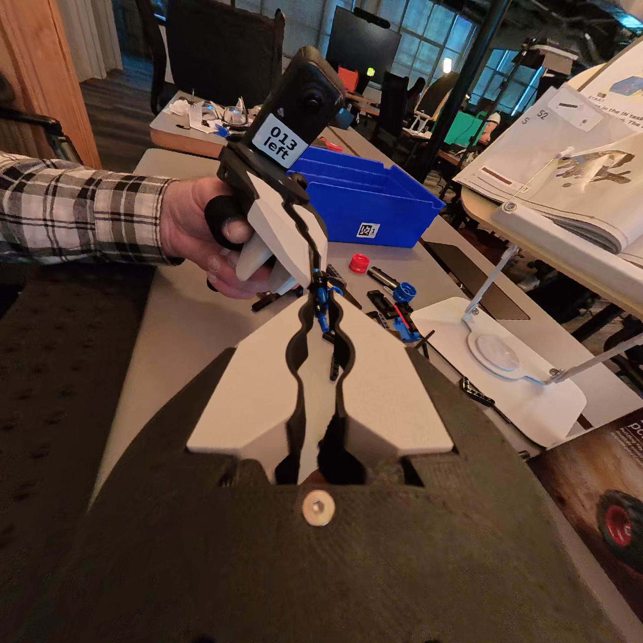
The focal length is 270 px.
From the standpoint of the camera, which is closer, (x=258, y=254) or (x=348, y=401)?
(x=348, y=401)

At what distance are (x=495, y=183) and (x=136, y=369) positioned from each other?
0.424 metres

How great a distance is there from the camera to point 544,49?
157.8 centimetres

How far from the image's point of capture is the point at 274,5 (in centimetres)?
496.0

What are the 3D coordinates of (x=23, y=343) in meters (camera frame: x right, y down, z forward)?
(-0.234, 0.017, 0.213)

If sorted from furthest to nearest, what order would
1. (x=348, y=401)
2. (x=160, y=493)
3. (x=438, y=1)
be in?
(x=438, y=1), (x=348, y=401), (x=160, y=493)

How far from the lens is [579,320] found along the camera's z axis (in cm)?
202.0

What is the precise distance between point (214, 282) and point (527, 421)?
0.375 metres

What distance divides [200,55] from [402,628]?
1.310m

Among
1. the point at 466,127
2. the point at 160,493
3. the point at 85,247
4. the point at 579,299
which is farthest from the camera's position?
the point at 466,127

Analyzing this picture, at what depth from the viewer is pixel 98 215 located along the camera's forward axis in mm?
246

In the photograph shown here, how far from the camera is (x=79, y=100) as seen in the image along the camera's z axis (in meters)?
0.552

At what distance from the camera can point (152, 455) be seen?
6.1cm

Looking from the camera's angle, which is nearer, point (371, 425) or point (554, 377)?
point (371, 425)

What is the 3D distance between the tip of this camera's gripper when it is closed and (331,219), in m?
0.353

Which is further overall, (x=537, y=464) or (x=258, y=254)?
(x=537, y=464)

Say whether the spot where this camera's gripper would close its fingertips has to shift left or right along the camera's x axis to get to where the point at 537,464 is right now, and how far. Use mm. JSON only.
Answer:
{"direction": "right", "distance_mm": 214}

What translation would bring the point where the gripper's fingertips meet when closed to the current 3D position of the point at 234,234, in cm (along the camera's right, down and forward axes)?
(-6.0, -4.4, 3.1)

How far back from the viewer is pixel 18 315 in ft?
0.748

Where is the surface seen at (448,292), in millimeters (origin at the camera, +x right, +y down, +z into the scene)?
(230, -52, 486)

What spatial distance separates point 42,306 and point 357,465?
1.020 ft

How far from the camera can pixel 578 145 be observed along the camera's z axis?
28.8cm

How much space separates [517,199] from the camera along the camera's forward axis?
29.2cm

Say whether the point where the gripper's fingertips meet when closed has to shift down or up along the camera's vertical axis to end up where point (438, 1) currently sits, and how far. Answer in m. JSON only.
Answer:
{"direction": "up", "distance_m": 5.879}

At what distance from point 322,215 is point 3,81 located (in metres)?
0.511

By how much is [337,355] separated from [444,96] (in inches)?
134.15

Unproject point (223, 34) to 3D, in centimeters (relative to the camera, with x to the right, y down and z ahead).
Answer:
(-30.7, -89.6, 84.2)
